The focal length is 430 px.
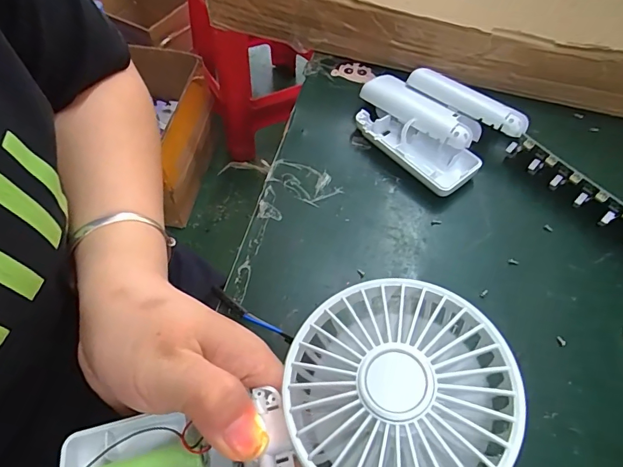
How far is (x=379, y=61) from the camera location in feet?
1.240

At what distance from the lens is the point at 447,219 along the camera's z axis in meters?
0.301

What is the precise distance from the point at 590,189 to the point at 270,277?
0.225m

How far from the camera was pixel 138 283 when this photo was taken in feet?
0.683

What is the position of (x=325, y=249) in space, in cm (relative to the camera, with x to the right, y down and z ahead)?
(0.9, 1.1, 28.5)

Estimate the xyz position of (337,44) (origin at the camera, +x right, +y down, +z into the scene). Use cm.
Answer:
(2.3, -16.7, 37.8)

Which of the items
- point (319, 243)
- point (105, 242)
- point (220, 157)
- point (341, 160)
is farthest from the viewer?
point (220, 157)

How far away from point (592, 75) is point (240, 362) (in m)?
0.339

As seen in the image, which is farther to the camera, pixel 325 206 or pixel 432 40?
pixel 432 40

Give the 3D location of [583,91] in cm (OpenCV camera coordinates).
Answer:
(21.8, -11.4, 34.2)

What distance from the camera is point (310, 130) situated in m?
0.343

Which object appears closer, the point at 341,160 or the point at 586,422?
the point at 586,422

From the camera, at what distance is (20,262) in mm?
185

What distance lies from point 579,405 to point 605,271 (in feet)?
0.301

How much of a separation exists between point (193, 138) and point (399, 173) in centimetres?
86.5

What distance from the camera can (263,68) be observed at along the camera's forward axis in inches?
58.89

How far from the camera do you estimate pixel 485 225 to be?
0.976 feet

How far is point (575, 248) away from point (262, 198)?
0.216 m

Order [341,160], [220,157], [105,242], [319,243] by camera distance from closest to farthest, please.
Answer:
1. [105,242]
2. [319,243]
3. [341,160]
4. [220,157]

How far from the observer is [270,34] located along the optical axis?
0.393 meters

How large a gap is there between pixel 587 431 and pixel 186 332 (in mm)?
215

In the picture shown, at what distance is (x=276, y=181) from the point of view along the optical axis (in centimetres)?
31.3

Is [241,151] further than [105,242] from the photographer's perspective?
Yes
